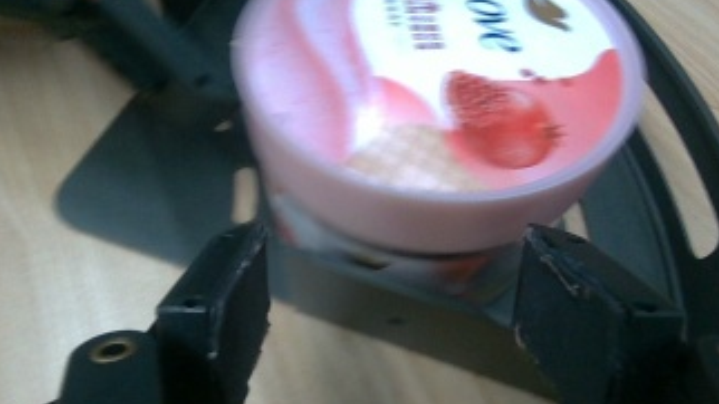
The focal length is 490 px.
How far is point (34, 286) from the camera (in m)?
0.16
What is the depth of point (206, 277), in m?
0.08
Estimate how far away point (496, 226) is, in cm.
8.8
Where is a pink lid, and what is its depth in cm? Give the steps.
Position in the image: (438, 85)
Edge pixels: (246, 111), (639, 111)
Size in the image = 639 - 246 = 393 px
Physical size ≈ 8.7 cm
Distance = focal length · physical size / size in the image = 490 · 8.7 / 393 = 10.8 cm
